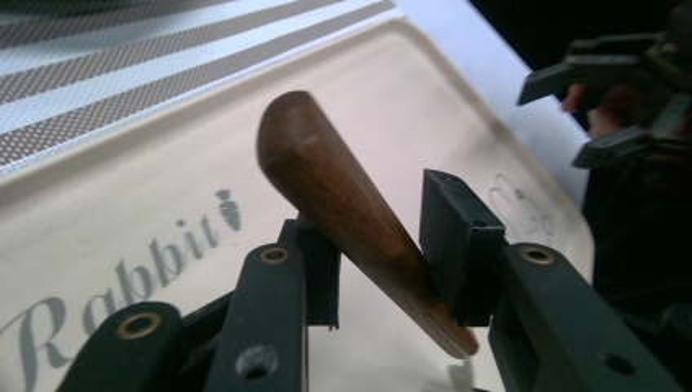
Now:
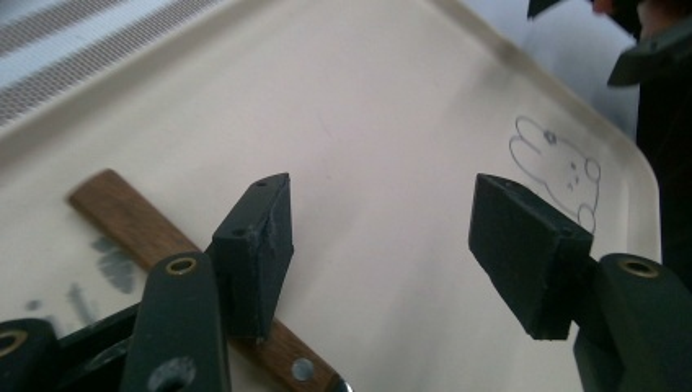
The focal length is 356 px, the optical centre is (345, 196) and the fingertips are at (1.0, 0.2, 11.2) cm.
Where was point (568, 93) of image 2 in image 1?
[537, 165]
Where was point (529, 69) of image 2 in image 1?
[511, 142]
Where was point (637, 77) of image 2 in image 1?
[590, 163]
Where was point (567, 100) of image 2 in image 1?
[535, 170]
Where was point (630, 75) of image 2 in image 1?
[586, 161]
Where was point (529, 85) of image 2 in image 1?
[509, 154]
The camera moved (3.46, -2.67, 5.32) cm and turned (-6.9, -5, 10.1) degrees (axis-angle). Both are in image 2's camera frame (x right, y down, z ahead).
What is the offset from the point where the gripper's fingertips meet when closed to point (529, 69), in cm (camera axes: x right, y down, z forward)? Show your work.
In image 1: (511, 142)
Lens distortion: small, but the point shifts too little to triangulate reliably
Estimated depth ≈ 24.9 cm
Right of the camera ≈ 13.0 cm
Down from the camera ≈ -9.0 cm
From the fingertips = (right, down, depth) - fingertips = (13.0, -9.0, 24.9) - (1.0, 0.2, 11.2) = (12.0, -9.2, 13.7) cm
Between the fingers? no
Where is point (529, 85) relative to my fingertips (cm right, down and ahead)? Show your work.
In image 1: (509, 154)
Lens distortion: small
Corrected for the turn = (509, 154) rotated by (6.9, 5, -10.1) degrees = (539, 73)
Shift in y = 73 - 85 = -12 px
Pixels from centre = 73 - 196 = -123 px
Depth = (focal length · move down - pixels from centre · move ahead) / shift = (356 · (-2.67) - (-123) · 5.32) / (-12) = (-950.52 - (-654.36)) / (-12) = -296.16 / (-12) = 24.7 cm
Right of the camera = (x - centre x) · depth / focal length = (529 - 345) · 24.7 / 356 = 12.8 cm
Down from the camera = (y - centre y) · depth / focal length = (85 - 196) · 24.7 / 356 = -7.7 cm
From the fingertips = (right, down, depth) - fingertips = (12.8, -7.7, 24.7) - (1.0, 0.2, 11.2) = (11.8, -7.9, 13.5) cm
Between the fingers? no
